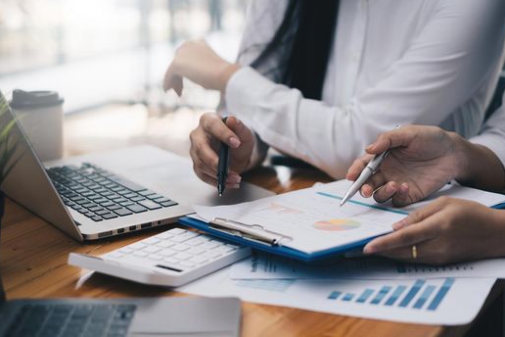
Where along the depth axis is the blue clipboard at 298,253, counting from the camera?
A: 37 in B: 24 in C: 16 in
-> A
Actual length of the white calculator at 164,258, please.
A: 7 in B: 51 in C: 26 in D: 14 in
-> A
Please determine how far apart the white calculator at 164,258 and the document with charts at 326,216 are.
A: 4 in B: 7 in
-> B
